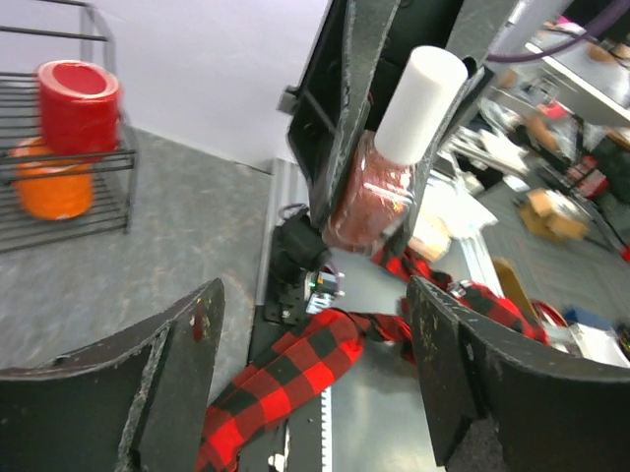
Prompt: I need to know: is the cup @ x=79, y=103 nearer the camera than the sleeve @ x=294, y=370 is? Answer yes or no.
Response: yes

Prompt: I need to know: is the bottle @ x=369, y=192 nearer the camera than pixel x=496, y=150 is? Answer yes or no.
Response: yes

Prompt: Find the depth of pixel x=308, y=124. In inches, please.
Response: 7.3 in

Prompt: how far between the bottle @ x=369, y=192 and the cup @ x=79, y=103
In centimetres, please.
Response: 42.9 cm

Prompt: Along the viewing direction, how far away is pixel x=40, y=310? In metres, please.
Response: 0.477 m

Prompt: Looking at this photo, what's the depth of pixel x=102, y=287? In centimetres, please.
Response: 52.8 cm

